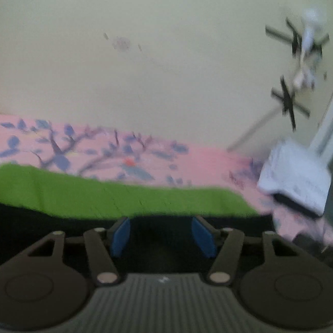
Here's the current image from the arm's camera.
**Judging from the image, how far is the black-and-green garment seen at (112, 197) from the spot at (11, 115)?
1) 25.9 centimeters
2) 39.0 centimeters**
2

**Judging from the image, how far is the sheet seen at (204, 164) from the spot at (200, 226)?
1) 36.3 centimeters
2) 20.9 centimeters
3) 12.1 centimeters
4) 62.9 centimeters**
1

**Judging from the image, how far is the spot at (163, 130) from the spot at (230, 66)?
1) 23.7 centimeters
2) 45.3 centimeters**
1

**Judging from the image, how far is the spot at (309, 145) from the spot at (289, 194)?
1) 35.7 centimeters
2) 16.5 centimeters**
1

**The black-and-green garment seen at (112, 197) and the sheet seen at (204, 164): which of them is farther from the lens?
1) the sheet
2) the black-and-green garment**
1

**If I'm looking through this camera, how far away is the spot at (230, 66)?
1) 23.1 centimeters
2) 41.0 centimeters**
2

**Report the depth value at the spot at (289, 194).
1) 82.4 centimeters
2) 41.3 centimeters**
2

